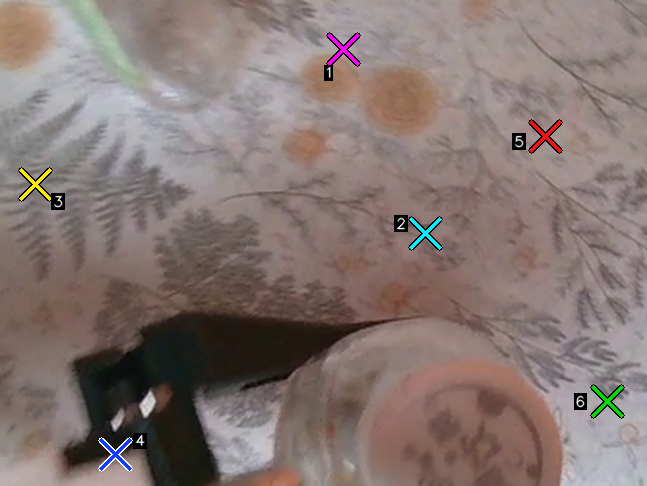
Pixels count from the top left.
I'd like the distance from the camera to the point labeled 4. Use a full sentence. The point labeled 4 is at a depth of 12.8 centimetres.
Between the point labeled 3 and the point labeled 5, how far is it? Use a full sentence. The distance of the point labeled 5 from the point labeled 3 is about 27.0 centimetres.
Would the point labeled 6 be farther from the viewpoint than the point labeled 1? No.
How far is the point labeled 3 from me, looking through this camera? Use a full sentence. The distance from the camera to the point labeled 3 is 40.8 centimetres.
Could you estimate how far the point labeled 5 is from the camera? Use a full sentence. Measured from the camera, the point labeled 5 is 39.9 centimetres away.
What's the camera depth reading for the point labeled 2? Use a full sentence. In this image, the depth of the point labeled 2 is roughly 38.9 centimetres.
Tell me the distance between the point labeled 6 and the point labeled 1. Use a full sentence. Measured in 3D, the distance from the point labeled 6 to the point labeled 1 is 22.9 centimetres.
